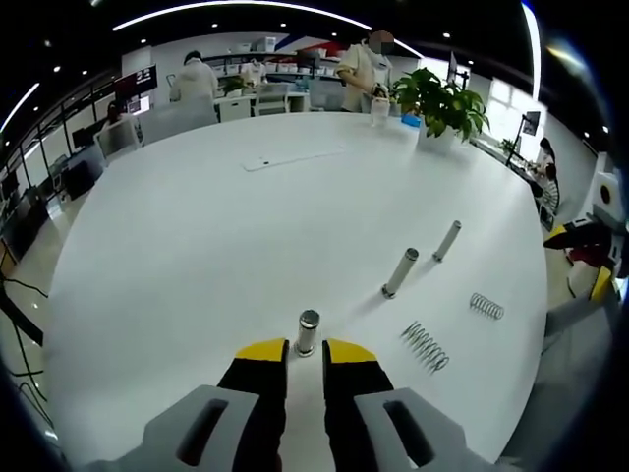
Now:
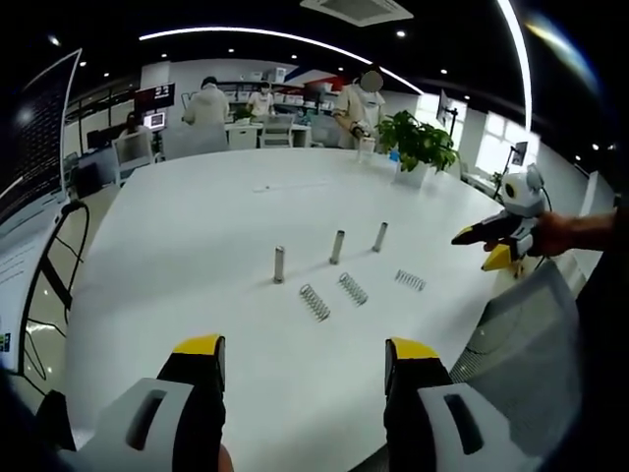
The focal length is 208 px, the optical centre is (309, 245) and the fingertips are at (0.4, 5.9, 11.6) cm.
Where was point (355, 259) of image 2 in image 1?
[415, 281]
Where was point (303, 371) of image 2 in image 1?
out of view
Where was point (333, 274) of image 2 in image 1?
[392, 319]
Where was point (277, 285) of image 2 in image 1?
[304, 359]
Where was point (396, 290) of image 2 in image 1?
[474, 330]
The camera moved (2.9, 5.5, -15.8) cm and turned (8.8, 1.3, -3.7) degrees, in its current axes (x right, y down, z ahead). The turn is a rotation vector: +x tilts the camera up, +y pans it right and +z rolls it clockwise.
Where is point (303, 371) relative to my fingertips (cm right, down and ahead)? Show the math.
Same point in image 1: out of view, so can't triangulate
Depth by eye ≈ 19.0 cm
Right of the camera ≈ -0.7 cm
Down from the camera ≈ 13.2 cm
From the fingertips = (right, down, depth) − fingertips = (-0.7, 13.2, 19.0) − (0.4, 5.9, 11.6) = (-1.1, 7.3, 7.4) cm
If I closed now, would that point be between the fingertips? no
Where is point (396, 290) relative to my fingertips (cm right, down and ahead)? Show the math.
Same point in image 1: (474, 330)
Lens distortion: too large to triangulate
Depth by eye ≈ 30.4 cm
Right of the camera ≈ 13.8 cm
Down from the camera ≈ 7.1 cm
From the fingertips = (right, down, depth) − fingertips = (13.8, 7.1, 30.4) − (0.4, 5.9, 11.6) = (13.4, 1.2, 18.8) cm
If I closed now, would that point be between the fingertips? no
